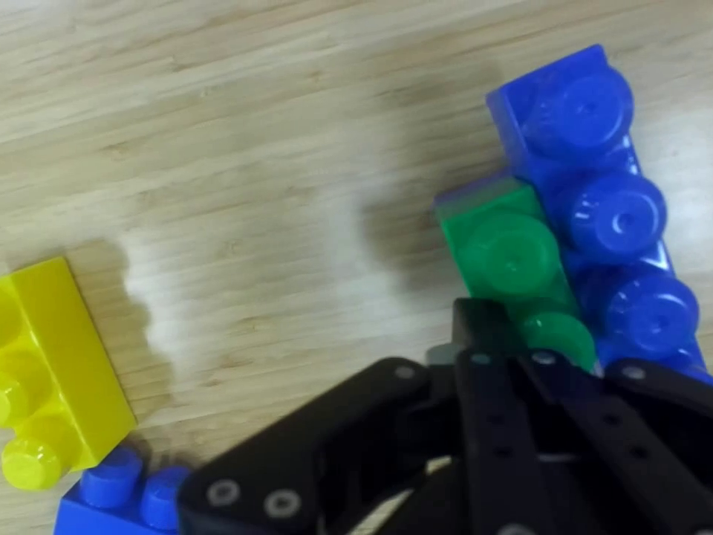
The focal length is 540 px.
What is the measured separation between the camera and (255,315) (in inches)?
10.60

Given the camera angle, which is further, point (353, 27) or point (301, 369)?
point (301, 369)

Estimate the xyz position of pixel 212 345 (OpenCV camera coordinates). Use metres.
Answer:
(-0.072, 0.039, 0.276)

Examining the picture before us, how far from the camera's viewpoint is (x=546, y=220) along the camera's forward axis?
172 millimetres

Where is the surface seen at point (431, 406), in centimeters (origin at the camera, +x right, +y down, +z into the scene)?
(1.7, 3.1, 12.0)

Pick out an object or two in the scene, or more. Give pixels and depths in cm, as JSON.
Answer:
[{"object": "green two-stud brick", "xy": [510, 253], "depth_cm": 15.9}]

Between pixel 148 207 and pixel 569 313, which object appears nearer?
pixel 569 313

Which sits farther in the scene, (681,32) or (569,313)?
(681,32)

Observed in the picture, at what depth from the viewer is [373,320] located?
0.26 meters

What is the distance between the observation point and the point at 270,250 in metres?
0.26

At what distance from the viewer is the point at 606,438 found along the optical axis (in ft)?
0.29

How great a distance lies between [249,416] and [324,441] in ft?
0.65

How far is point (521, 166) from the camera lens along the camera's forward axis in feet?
0.59

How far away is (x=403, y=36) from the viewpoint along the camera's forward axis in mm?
231

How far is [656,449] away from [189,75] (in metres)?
0.23

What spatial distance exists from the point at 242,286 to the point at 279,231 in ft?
0.11

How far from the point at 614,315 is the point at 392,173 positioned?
119 millimetres

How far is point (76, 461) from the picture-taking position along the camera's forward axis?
25.6 centimetres
